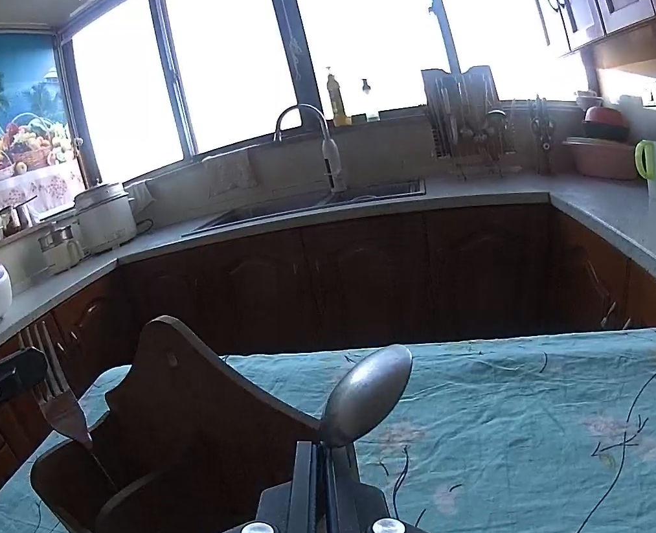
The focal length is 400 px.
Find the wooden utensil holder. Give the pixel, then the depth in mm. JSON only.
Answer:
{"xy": [177, 423], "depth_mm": 147}

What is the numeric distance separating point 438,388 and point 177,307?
1159 millimetres

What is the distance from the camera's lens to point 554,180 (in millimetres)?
1120

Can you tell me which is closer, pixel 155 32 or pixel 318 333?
pixel 318 333

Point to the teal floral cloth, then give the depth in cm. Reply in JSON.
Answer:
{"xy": [565, 456], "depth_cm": 23.6}

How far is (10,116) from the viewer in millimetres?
1455

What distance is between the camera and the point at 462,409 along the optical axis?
31.7cm

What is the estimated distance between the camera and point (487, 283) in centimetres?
106.4

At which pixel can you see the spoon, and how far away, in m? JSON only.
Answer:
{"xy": [368, 391], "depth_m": 0.112}

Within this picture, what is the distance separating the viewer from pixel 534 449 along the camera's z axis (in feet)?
0.83

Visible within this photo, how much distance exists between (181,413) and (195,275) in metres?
1.18

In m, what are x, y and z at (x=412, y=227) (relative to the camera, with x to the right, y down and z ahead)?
(0.228, -0.110, 1.074)

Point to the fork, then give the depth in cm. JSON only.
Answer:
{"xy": [60, 398], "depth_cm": 16.3}

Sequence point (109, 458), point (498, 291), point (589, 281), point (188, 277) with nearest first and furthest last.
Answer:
1. point (109, 458)
2. point (589, 281)
3. point (498, 291)
4. point (188, 277)

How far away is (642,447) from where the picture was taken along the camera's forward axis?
0.709 ft

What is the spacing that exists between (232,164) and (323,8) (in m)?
0.86

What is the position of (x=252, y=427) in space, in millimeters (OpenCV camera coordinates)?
(-27, 56, 130)

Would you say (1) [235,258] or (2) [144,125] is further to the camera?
(2) [144,125]

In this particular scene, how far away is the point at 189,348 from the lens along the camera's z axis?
138mm

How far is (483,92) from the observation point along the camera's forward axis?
4.106 ft

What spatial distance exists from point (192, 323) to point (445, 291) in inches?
33.43
